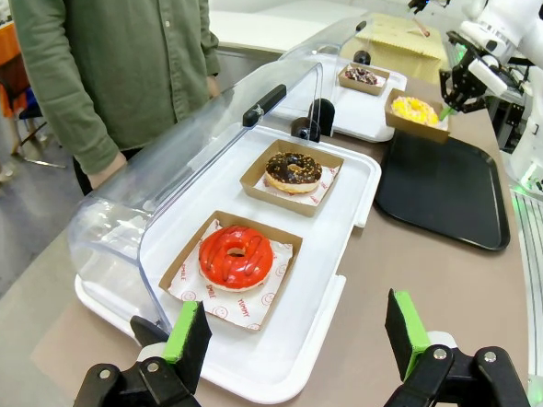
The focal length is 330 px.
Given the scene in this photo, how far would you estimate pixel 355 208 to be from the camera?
518 millimetres

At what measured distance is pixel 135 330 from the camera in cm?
30.5

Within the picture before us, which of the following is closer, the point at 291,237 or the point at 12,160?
the point at 291,237

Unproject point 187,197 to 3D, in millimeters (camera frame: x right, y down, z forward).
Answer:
(-136, -10, 525)

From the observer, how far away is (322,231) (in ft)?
1.572

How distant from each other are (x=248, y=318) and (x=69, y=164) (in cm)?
224.8

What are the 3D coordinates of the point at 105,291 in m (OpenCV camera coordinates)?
(-0.188, 0.098, 0.334)

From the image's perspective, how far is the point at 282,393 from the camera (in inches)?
11.38

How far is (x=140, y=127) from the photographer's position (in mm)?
624

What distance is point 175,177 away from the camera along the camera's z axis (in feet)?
0.857

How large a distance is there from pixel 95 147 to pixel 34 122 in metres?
2.316

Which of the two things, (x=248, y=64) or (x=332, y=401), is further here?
(x=248, y=64)

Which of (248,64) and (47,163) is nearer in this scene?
(248,64)

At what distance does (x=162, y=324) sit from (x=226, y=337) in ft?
0.267

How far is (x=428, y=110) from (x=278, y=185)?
0.373 m

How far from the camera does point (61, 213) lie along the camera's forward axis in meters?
1.753

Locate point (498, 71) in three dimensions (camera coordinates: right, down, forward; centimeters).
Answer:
(40.4, -24.1, 46.6)

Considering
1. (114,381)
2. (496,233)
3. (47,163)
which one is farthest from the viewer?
(47,163)

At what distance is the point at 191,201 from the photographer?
51.8 centimetres

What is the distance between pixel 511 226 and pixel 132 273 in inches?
24.29

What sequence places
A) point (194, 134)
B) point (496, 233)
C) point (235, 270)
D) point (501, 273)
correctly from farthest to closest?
1. point (496, 233)
2. point (501, 273)
3. point (235, 270)
4. point (194, 134)

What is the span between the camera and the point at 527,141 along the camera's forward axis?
792 millimetres

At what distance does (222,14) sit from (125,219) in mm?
1697
